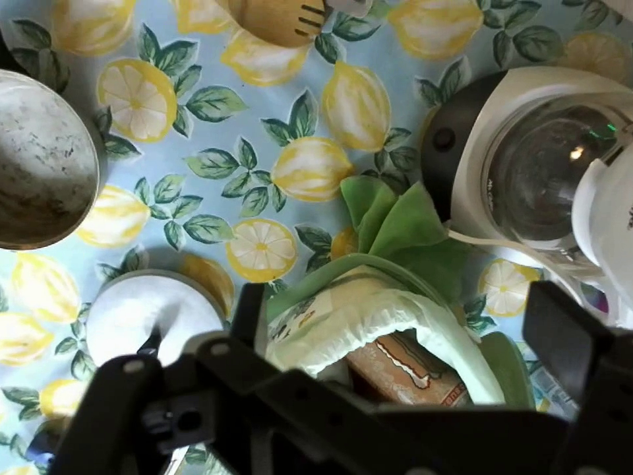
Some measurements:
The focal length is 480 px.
The distance between the lens and the brownish-orange packet at [403, 377] is 0.42 m.
distance from the surface at [119, 227] to the surface at [273, 334] is roughly 0.20 m
Depth-wise, the surface at [198, 321] exceeds the surface at [558, 434] by 0.44 m.
From the lens, the handled pot at [8, 158] is about 0.48 m away.
